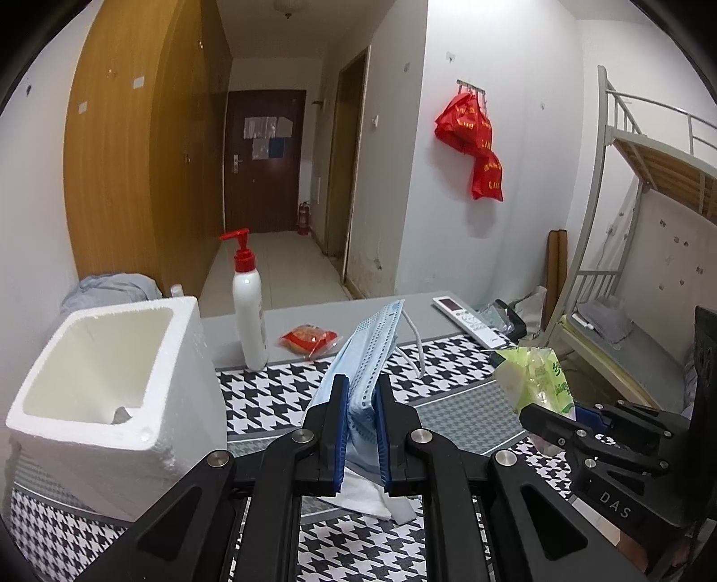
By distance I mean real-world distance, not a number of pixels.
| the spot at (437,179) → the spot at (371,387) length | 1.412 m |
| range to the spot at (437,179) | 1.267 m |
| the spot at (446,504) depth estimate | 0.051 m |
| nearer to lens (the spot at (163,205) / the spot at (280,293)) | the spot at (163,205) |
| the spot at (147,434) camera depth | 0.106 m |
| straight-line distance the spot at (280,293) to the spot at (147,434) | 2.120 m |
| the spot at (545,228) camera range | 1.723 m |
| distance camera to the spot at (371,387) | 0.111 m |
